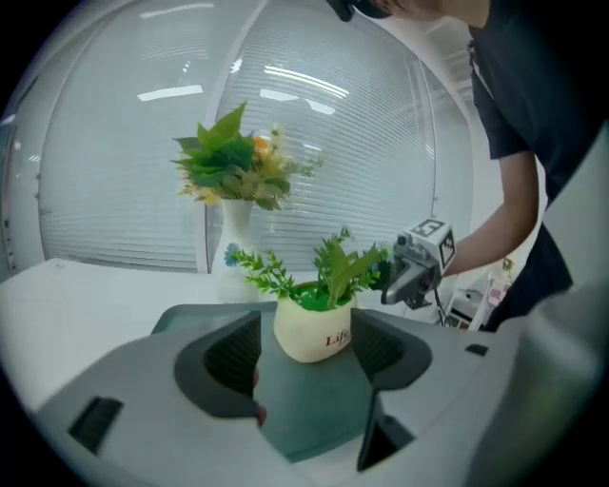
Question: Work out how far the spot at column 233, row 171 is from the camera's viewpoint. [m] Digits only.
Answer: 0.153

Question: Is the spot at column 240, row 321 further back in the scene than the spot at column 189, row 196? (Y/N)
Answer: N

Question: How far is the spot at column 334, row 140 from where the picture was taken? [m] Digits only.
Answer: 0.391

